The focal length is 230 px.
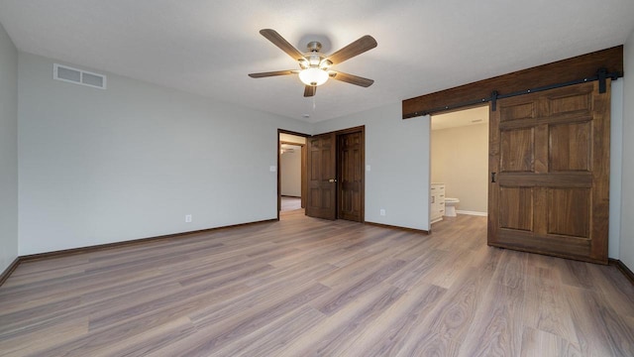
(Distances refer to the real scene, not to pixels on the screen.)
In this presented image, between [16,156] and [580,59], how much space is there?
6245 millimetres

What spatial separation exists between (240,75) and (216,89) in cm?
74

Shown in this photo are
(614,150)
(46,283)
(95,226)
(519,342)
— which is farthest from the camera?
(95,226)

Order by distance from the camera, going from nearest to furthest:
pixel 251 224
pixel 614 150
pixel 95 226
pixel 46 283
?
1. pixel 46 283
2. pixel 614 150
3. pixel 95 226
4. pixel 251 224

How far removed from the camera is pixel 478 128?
579 centimetres

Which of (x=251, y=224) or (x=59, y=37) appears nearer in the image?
(x=59, y=37)

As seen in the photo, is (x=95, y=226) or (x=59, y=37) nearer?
(x=59, y=37)

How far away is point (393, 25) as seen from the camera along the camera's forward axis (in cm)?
206

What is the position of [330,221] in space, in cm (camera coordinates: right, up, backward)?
(29, -94, -503)

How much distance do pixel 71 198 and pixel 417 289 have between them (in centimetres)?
400

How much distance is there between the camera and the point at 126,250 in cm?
297

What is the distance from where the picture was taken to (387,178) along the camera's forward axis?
435 centimetres

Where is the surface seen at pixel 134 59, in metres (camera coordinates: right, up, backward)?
(-2.13, 1.39, -2.68)

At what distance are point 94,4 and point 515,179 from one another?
186 inches

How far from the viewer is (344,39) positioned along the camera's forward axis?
2256 mm

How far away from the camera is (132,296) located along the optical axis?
1.83 m

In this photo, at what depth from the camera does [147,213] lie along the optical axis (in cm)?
335

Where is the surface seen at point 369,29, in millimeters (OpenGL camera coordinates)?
(488, 1373, -2117)

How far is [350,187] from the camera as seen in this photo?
516 cm

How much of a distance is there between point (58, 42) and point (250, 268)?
3.04 metres

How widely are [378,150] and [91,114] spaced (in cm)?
436

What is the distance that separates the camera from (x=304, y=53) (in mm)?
2434

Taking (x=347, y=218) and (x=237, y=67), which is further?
(x=347, y=218)
